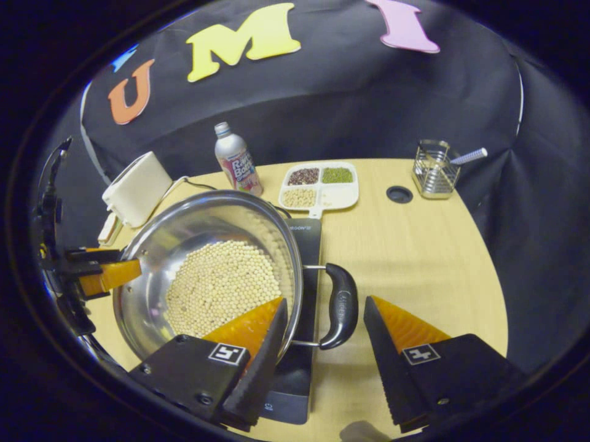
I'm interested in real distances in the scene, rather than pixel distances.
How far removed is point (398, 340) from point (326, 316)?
6.62 inches

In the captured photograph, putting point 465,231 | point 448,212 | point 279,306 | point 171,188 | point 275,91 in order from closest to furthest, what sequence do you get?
point 279,306, point 465,231, point 448,212, point 275,91, point 171,188

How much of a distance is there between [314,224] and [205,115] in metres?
0.550

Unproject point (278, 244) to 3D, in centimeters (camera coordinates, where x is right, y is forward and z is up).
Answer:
(-1.7, 20.1, -2.6)

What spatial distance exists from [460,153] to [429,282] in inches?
21.67

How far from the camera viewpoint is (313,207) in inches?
14.17

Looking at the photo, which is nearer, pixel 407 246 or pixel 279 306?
pixel 279 306

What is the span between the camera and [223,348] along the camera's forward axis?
0.070m

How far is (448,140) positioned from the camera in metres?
0.434

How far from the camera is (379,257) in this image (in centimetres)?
27.0

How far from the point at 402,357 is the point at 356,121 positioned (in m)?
0.584

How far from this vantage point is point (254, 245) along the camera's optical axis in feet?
0.831

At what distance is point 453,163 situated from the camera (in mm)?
249

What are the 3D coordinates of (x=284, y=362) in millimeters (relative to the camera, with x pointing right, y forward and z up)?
(-19, 159, -166)

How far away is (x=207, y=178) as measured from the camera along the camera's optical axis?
58.6 centimetres

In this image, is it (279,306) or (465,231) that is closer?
(279,306)

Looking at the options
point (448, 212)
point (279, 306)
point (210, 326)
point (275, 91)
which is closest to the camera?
point (279, 306)

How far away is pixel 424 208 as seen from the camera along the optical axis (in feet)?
1.016

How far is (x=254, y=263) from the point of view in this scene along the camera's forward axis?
0.790 ft

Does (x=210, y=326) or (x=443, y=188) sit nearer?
(x=210, y=326)

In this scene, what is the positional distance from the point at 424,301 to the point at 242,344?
0.774ft

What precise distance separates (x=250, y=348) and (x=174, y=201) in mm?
596

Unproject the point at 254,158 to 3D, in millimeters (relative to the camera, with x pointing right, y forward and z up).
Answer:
(-139, 629, 233)
